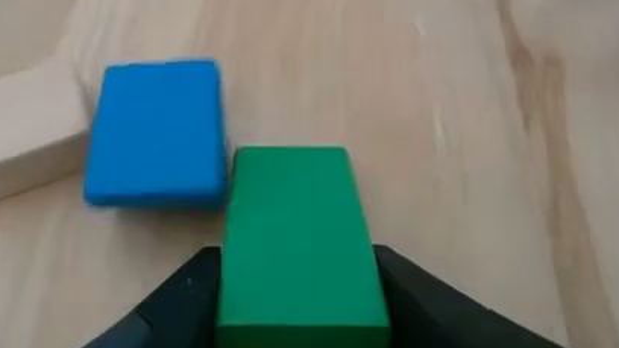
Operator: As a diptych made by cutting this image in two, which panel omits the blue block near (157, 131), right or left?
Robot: Right
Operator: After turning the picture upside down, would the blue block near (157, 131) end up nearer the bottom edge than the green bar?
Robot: Yes
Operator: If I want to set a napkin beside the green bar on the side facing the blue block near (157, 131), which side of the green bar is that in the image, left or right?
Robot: Left
